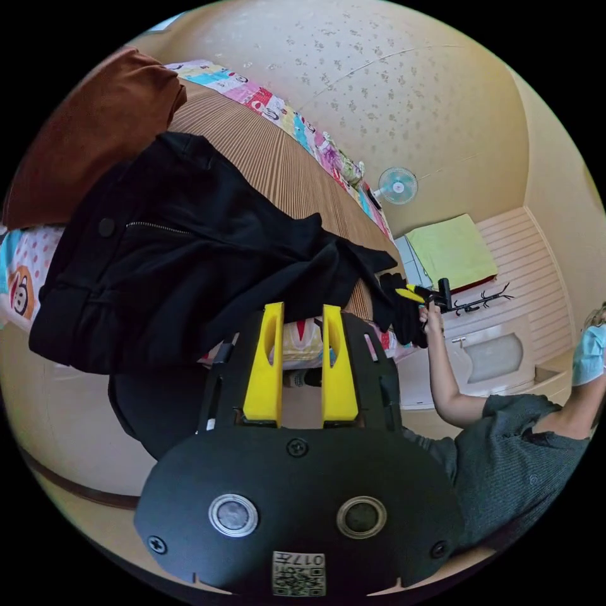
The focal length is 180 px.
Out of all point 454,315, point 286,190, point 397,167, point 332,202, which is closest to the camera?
point 286,190

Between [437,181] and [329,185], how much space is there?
1.59 m

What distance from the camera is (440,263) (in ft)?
5.49

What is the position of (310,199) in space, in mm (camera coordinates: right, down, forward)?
(19, -354, 508)

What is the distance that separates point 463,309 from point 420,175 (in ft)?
5.10

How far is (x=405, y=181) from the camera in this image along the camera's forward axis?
1.12 metres

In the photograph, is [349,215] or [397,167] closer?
[349,215]

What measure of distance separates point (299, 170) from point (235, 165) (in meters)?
0.30

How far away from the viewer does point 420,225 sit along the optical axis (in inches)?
73.10

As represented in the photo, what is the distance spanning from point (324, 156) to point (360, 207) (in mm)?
406

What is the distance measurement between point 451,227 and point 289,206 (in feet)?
7.70

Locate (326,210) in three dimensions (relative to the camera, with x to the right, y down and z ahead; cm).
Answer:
(7.6, -34.7, 56.7)

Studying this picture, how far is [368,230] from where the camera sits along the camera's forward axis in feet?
2.94

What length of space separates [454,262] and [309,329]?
2.21 m

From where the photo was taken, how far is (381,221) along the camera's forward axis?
126.3 centimetres

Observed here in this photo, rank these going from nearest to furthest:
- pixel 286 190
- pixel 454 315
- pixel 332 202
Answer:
1. pixel 286 190
2. pixel 332 202
3. pixel 454 315

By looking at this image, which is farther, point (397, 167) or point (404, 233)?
point (404, 233)

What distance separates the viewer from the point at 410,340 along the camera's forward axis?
0.76 m

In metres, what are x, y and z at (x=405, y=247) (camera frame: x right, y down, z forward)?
(1.278, -0.779, 1.969)

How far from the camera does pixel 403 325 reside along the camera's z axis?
716 millimetres

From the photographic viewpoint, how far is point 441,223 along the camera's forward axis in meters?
1.70

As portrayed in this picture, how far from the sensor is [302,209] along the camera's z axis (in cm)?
45.3
